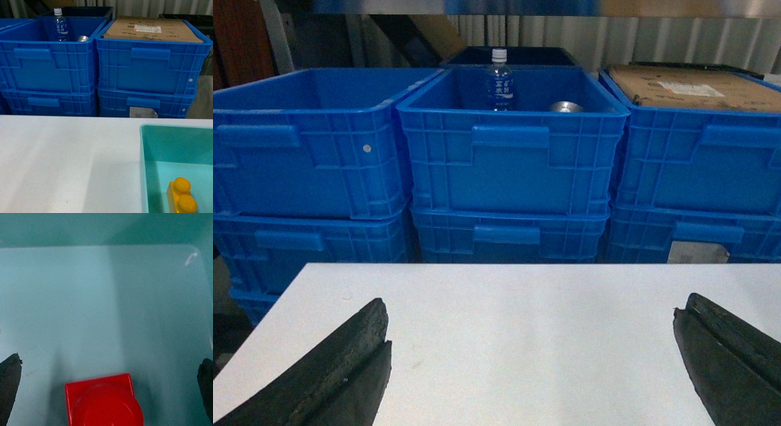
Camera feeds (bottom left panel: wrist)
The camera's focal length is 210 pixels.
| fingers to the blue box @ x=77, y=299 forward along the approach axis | 5.5 cm |
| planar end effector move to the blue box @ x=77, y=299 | 1.9 cm left, 0.7 cm up |
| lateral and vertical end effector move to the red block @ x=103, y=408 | 0.3 cm left, 2.1 cm down |
